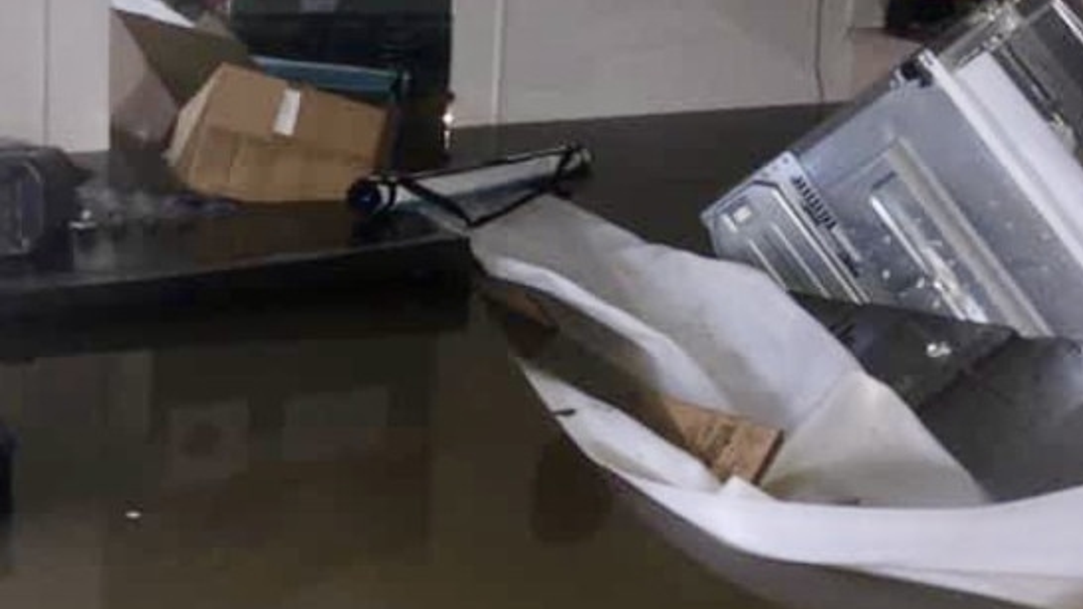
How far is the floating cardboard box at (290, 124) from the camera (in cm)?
249.6
